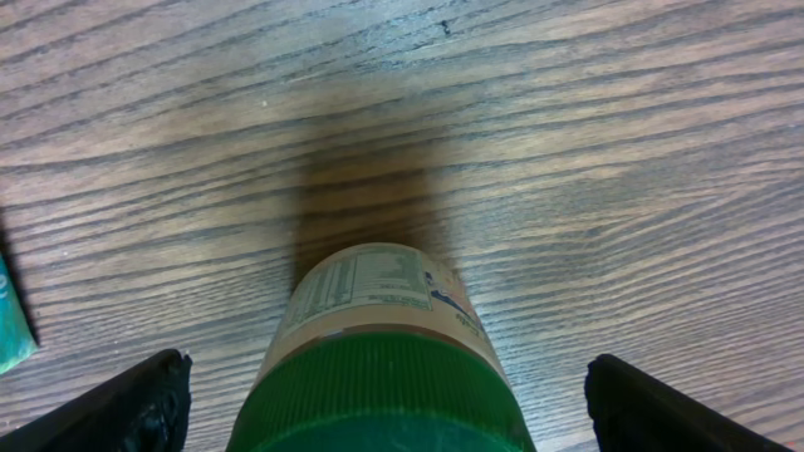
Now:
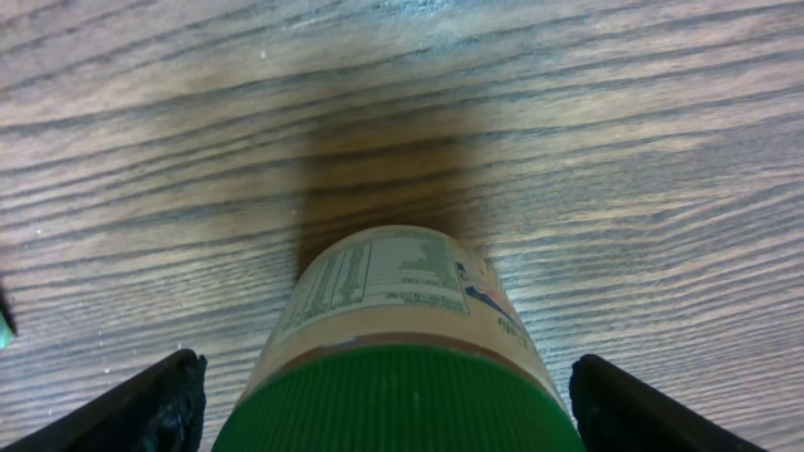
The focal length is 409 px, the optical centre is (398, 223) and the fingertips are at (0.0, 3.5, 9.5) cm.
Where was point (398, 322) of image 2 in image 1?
[377, 317]
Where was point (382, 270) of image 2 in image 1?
[365, 279]
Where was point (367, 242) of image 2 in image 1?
[353, 257]
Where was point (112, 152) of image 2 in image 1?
[133, 184]
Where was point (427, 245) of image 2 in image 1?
[402, 258]
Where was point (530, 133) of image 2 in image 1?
[485, 165]
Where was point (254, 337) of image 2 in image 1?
[254, 342]
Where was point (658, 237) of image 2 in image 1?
[595, 249]
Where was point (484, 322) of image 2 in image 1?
[444, 316]
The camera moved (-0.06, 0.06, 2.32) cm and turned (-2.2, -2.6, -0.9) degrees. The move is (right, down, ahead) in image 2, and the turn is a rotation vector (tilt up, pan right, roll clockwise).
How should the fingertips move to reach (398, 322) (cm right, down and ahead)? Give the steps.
Match in image 1: (377, 317)
Lens distortion: small
With the camera's turn undone = (377, 317) rotated by (2.2, 2.6, 0.9) degrees = (394, 300)
Disparity in y = 300 − 322 = -22 px
Pixels from centre = 300 − 223 = 77 px
Depth = (focal length × move down − pixels from centre × move ahead) / disparity = (409 × 0.06 − 77 × 2.32) / (-22) = (24.54 − 178.64) / (-22) = -154.1 / (-22) = 7.0 cm
Right of the camera = (x − centre x) × depth / focal length = (398 − 398) × 7.0 / 409 = 0.0 cm
Down from the camera = (y − centre y) × depth / focal length = (322 − 223) × 7.0 / 409 = 1.7 cm
From the fingertips = (right, down, depth) − fingertips = (0.0, 1.7, 7.0) − (0.0, 3.5, 9.5) = (0.0, -1.8, -2.5) cm
Is that point where the fingertips would close? no
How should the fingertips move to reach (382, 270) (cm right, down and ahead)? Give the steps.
Match in image 1: (365, 279)
Lens distortion: small
With the camera's turn undone = (365, 279) rotated by (2.2, 2.6, 0.9) degrees = (383, 263)
Disparity in y = 263 − 270 = -7 px, too small to triangulate
Depth ≈ 8.8 cm
Right of the camera = (x − centre x) × depth / focal length = (382 − 398) × 8.8 / 409 = -0.3 cm
Down from the camera = (y − centre y) × depth / focal length = (270 − 223) × 8.8 / 409 = 1.0 cm
From the fingertips = (right, down, depth) − fingertips = (-0.3, 1.0, 8.8) − (0.0, 3.5, 9.5) = (-0.3, -2.5, -0.7) cm
Is that point where the fingertips would close? no
